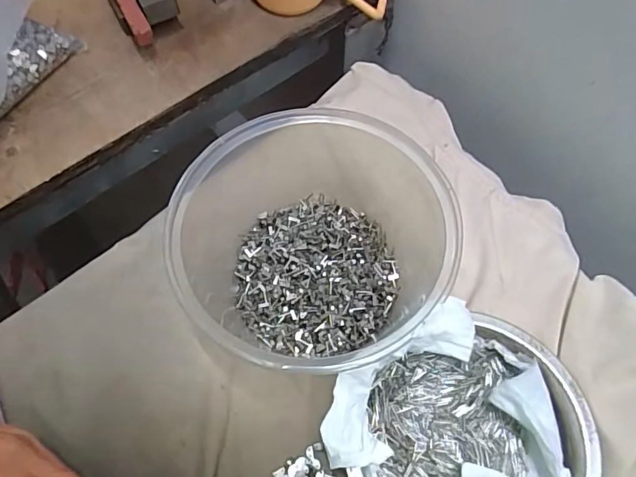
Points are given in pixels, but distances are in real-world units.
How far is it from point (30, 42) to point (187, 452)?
0.283 meters

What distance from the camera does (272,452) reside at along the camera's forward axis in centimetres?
25.3

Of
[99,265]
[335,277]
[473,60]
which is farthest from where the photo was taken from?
[473,60]

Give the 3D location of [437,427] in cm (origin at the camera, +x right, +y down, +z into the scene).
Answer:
(6.5, 10.3, 26.2)

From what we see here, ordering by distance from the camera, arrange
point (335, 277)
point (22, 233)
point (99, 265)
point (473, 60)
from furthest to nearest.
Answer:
point (473, 60)
point (22, 233)
point (99, 265)
point (335, 277)

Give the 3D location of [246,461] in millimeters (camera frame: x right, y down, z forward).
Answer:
(-37, 116, 251)

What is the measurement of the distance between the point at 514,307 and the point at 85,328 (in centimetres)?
25.9

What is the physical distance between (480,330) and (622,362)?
3.20 inches

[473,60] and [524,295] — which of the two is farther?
[473,60]

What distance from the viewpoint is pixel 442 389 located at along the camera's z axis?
271 millimetres

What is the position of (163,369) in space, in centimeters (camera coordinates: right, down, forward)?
(-8.8, 7.5, 27.5)

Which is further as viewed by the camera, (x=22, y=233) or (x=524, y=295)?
(x=22, y=233)

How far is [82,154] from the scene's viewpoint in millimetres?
306

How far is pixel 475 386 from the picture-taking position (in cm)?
26.9

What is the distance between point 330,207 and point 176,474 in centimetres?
17.5

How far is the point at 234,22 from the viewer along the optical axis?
356mm

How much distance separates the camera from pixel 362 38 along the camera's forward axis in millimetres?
400

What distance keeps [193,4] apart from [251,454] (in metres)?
0.319

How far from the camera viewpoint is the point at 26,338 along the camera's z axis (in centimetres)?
28.8

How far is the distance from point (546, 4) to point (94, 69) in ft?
1.162

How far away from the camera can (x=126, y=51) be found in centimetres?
35.2

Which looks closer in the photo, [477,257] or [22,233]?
[477,257]

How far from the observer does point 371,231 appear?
305 millimetres
